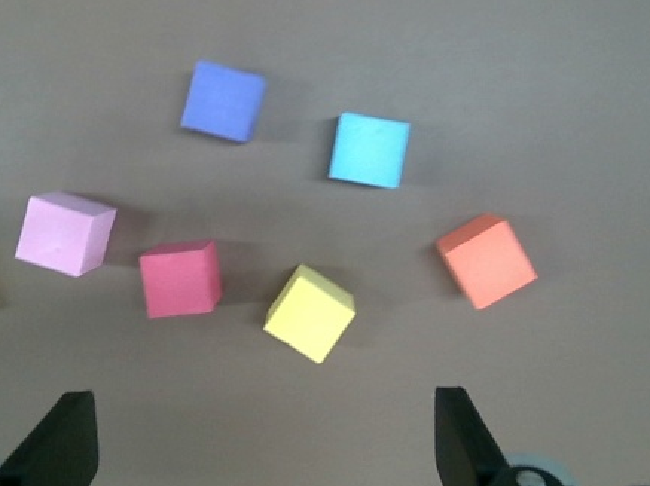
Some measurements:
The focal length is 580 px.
If the pink block at (67, 228) is towed to the left on screen, is it being pulled toward the red block at (484, 254)?
Options: yes | no
no
If the camera turned toward the pink block at (67, 228) and badly overshot, from which edge of the view would the pink block at (67, 228) leave, right or left?
Options: right | left
right
